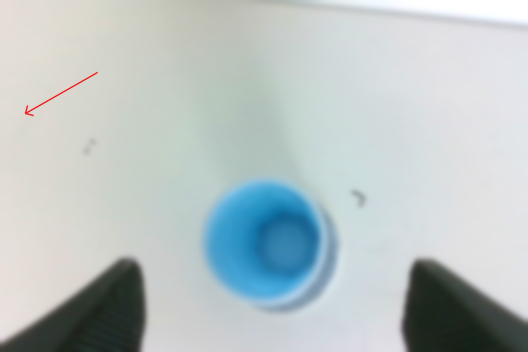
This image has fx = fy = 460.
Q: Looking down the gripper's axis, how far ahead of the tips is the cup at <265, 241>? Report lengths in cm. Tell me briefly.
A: Approximately 20.0 cm.
